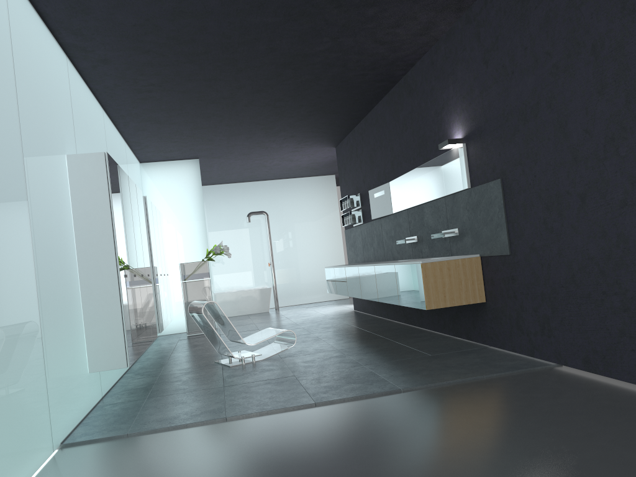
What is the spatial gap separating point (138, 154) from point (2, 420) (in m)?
8.63

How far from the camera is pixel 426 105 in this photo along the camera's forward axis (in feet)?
24.5

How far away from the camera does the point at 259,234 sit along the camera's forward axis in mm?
16198

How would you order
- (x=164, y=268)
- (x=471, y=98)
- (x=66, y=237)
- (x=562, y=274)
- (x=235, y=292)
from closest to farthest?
(x=562, y=274), (x=66, y=237), (x=471, y=98), (x=164, y=268), (x=235, y=292)

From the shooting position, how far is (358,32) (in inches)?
251

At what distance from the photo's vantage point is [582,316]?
4714 millimetres

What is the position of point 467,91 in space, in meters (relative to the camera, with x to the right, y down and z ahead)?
(1.71, -1.81, 6.29)

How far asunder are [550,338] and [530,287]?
54 centimetres

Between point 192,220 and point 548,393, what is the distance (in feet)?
30.2

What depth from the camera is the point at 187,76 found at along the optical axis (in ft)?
23.4

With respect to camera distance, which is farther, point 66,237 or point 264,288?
point 264,288

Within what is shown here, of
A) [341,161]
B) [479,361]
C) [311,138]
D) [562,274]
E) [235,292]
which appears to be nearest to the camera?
[562,274]

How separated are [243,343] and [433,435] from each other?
392cm

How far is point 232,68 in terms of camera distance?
704 centimetres

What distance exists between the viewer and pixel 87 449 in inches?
166

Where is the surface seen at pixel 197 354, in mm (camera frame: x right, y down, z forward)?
(-1869, 1606, 8518)

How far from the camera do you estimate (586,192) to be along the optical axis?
177 inches

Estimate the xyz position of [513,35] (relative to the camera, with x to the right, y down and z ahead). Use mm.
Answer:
(1875, -2055, 5268)

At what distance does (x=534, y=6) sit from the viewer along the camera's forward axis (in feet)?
16.1

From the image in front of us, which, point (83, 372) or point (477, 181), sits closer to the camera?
point (83, 372)

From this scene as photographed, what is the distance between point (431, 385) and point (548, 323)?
4.26 ft

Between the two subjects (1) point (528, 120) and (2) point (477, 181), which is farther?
(2) point (477, 181)

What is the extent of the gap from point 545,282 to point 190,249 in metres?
8.47
